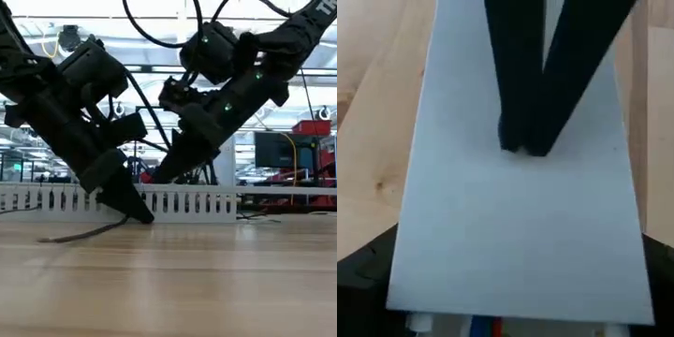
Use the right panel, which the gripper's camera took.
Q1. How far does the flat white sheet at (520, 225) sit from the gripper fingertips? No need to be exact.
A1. 4 centimetres

